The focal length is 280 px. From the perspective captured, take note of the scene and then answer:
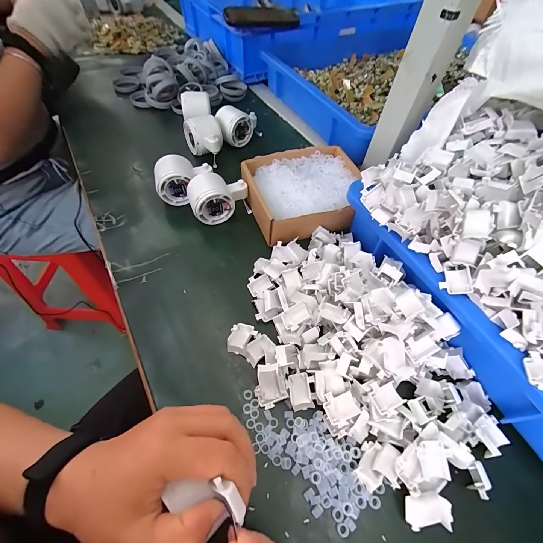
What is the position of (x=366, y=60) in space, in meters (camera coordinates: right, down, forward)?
(0.249, -0.553, 0.731)

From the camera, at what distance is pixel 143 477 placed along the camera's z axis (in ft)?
0.567

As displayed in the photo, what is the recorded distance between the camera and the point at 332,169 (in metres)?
0.444

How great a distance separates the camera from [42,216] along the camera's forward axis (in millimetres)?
598

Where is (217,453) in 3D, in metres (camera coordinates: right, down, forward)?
(-0.036, 0.122, 0.187)

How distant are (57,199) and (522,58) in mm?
793

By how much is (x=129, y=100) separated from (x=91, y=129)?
0.341 feet

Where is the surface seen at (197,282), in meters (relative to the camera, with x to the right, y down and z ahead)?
(-0.095, 0.015, 0.355)

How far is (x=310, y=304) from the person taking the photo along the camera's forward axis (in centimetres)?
31.7

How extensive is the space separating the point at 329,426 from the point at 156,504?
0.157 metres

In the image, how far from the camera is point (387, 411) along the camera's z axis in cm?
24.9

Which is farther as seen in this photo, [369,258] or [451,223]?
[369,258]

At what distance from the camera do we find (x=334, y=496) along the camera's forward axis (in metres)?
0.237

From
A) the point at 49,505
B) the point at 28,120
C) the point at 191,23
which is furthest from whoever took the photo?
the point at 191,23

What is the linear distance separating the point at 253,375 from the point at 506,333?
0.766ft

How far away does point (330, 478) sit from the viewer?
0.243 m

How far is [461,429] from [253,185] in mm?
376

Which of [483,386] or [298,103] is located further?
[298,103]

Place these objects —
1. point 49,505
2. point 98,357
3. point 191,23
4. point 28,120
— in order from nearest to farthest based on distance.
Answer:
point 49,505 < point 28,120 < point 191,23 < point 98,357

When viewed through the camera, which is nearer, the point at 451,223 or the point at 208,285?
the point at 451,223

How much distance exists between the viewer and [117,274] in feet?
1.128

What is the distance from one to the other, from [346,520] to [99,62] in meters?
0.931

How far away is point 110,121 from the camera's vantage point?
599 mm
